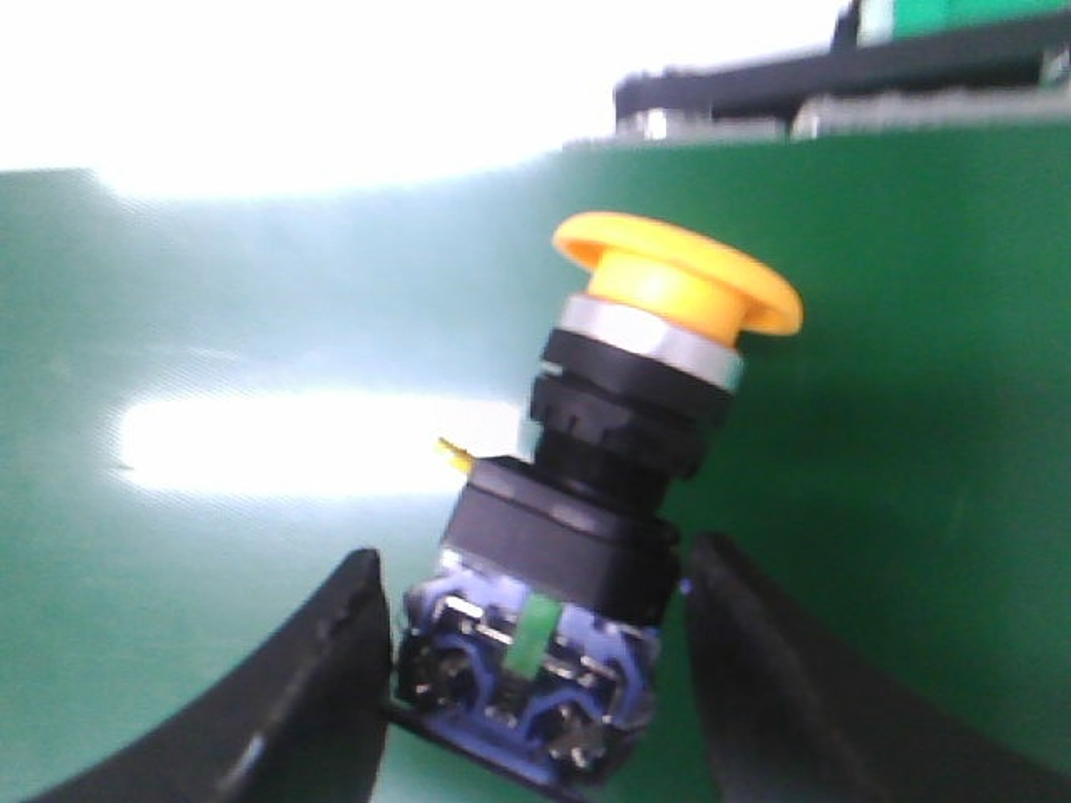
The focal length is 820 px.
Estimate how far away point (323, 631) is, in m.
0.089
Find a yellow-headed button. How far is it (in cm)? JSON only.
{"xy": [656, 266], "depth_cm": 11.3}
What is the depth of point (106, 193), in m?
0.193
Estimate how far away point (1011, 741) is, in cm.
17.1
